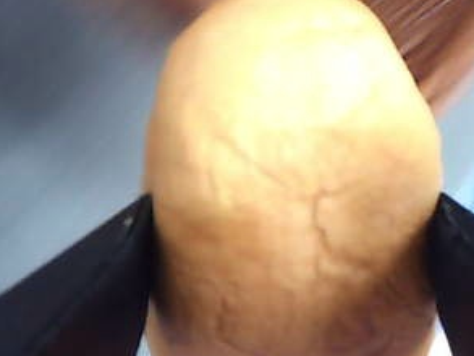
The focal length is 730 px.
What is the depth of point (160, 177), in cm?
11.7
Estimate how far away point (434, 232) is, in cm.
12.2
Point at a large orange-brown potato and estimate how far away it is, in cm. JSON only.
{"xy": [295, 203], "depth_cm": 10.8}
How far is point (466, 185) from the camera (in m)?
0.388
